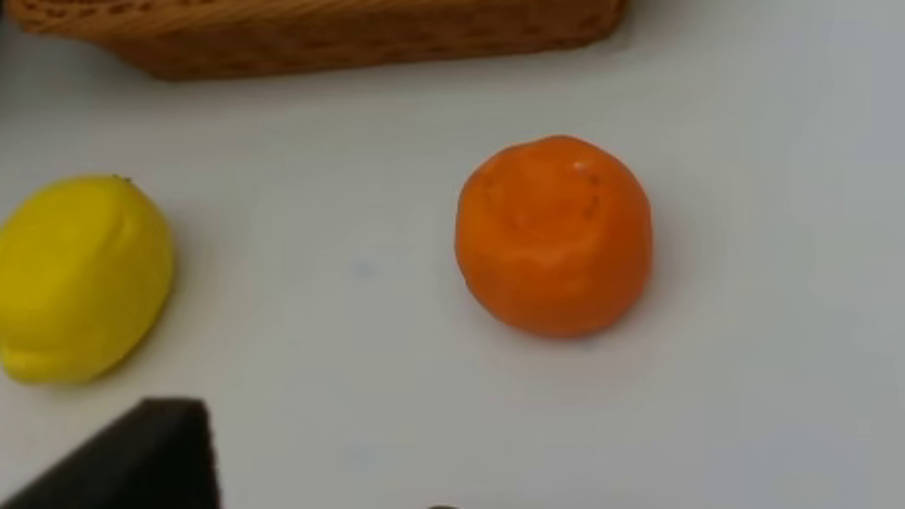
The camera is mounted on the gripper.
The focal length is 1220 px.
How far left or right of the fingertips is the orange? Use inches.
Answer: Left by 0.8 inches
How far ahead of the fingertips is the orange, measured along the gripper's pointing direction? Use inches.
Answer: 10.7 inches
